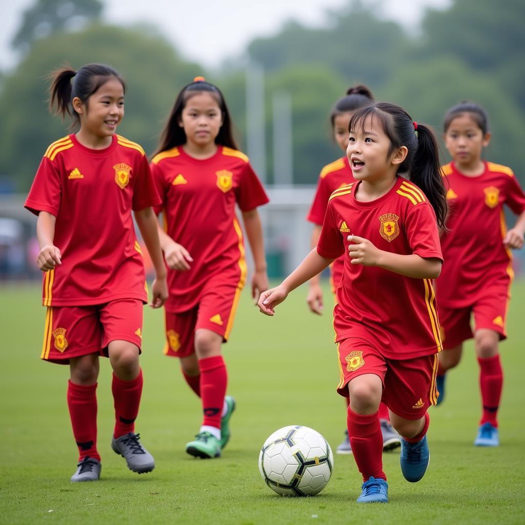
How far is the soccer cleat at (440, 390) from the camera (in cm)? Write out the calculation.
Opposite edges: (440, 374), (440, 405)
Real size ~ 25.0 cm
Size in the image = 405 - 374 = 31 px
Focal length ~ 1870 px
Depth = focal length * real size / size in the image = 1870 * 25.0 / 31 = 1508.1 cm
